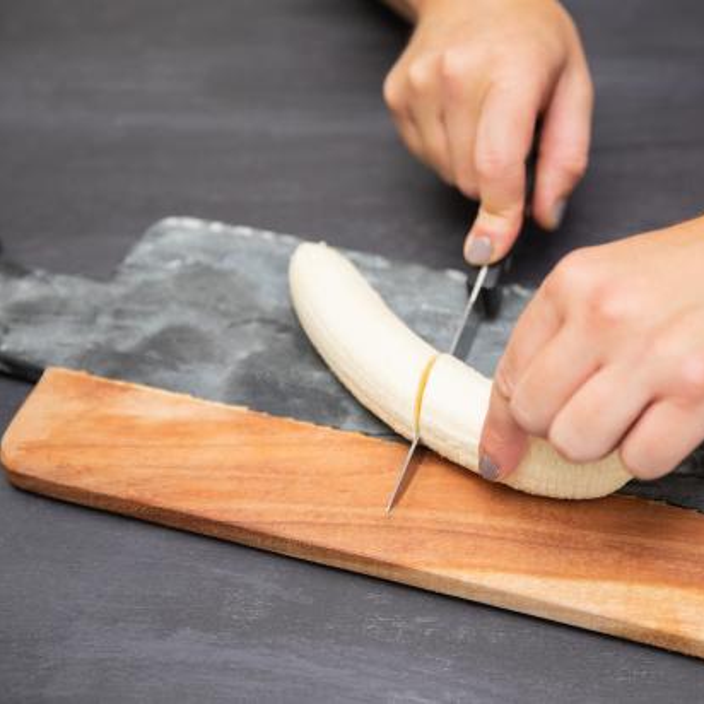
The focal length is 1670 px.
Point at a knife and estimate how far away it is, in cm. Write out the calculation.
Location: (489, 310)
Edge pixels: (387, 511), (506, 258)
Size in pixels = √((506 - 387)² + (511 - 258)²) = 280 px
True size ≈ 12.4 cm
Distance = focal length × true size / size in pixels = 1670 × 12.4 / 280 = 74.0 cm
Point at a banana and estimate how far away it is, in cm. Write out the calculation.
Location: (419, 380)
Edge pixels: (289, 277), (600, 496)
Size in pixels = √((600 - 289)² + (496 - 277)²) = 380 px
True size ≈ 15.9 cm
Distance = focal length × true size / size in pixels = 1670 × 15.9 / 380 = 69.9 cm
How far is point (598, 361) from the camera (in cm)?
61.7
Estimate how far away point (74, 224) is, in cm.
81.4
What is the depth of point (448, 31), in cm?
78.0
